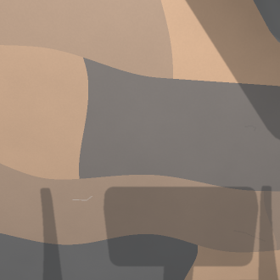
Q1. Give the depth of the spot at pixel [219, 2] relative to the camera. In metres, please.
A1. It's about 0.128 m away.

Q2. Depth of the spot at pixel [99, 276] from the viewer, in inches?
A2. Its depth is about 8.6 in.

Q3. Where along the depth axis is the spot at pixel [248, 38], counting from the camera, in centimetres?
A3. Around 13.4 cm.

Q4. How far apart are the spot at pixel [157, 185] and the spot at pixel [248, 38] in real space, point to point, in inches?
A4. About 3.6 in, straight-line.

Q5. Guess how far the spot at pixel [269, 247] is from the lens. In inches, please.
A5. 7.7 in.

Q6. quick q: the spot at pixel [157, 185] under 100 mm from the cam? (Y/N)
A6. N

